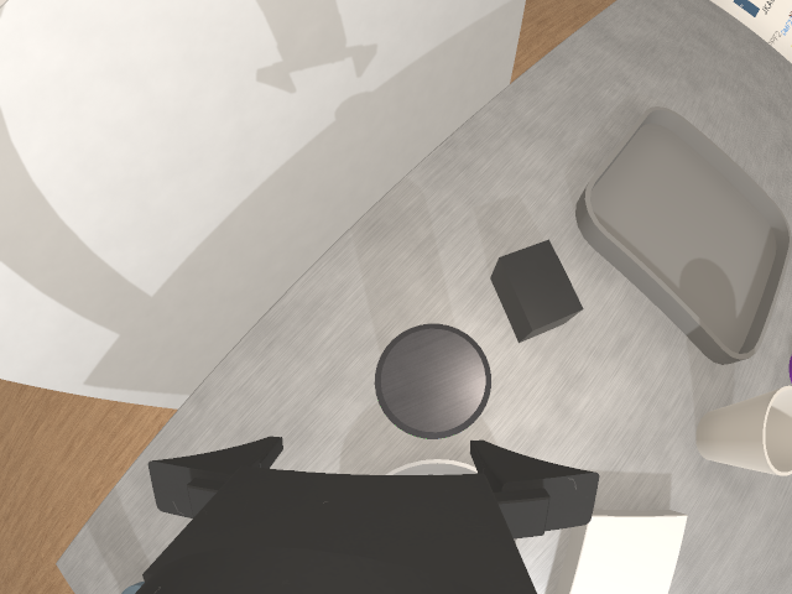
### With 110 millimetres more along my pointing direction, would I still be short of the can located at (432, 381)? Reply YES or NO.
NO.

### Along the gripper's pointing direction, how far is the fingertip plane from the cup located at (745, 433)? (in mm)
Roughly 79 millimetres.

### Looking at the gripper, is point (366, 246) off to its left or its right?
Left.

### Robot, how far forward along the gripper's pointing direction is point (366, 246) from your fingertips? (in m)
Roughly 0.237 metres.

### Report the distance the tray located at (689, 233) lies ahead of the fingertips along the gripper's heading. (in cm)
Roughly 22.2 centimetres.

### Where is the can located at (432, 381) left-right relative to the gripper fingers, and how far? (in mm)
Right by 27 millimetres.

